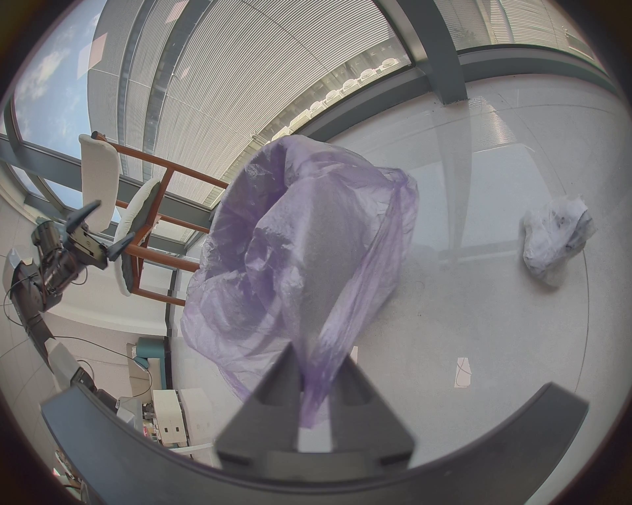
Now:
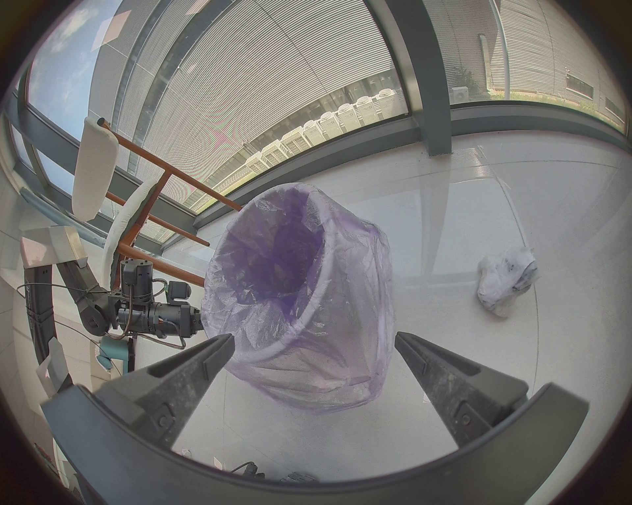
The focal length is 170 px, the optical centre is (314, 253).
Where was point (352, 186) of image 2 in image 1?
[361, 149]
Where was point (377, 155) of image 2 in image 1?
[385, 112]
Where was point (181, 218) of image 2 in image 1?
[196, 214]
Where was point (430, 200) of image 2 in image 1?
[452, 150]
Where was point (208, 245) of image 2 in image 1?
hidden
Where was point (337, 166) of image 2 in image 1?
[343, 132]
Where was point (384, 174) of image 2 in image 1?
[396, 131]
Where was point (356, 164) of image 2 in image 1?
[363, 126]
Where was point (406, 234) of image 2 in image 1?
[429, 193]
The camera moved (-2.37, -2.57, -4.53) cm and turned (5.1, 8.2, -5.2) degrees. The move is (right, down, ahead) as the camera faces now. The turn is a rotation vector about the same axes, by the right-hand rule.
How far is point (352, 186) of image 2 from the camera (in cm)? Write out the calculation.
Same point in image 1: (361, 149)
Lens distortion: too large to triangulate
Depth ≈ 45.7 cm
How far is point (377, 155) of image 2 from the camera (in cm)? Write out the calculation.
Same point in image 1: (385, 112)
Lens distortion: too large to triangulate
Depth ≈ 44.6 cm
